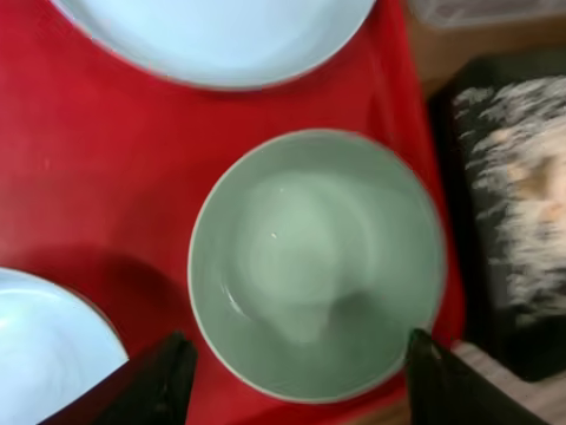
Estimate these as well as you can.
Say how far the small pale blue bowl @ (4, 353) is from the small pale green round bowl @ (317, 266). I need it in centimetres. About 15.1 centimetres, straight-line.
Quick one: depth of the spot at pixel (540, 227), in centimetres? I'd estimate 24.9 centimetres.
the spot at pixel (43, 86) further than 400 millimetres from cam no
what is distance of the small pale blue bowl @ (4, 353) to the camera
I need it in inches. 6.9 inches or so.
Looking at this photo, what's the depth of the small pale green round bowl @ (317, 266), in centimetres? That's 20.7 centimetres.
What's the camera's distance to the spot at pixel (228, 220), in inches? About 7.4 inches from the camera.
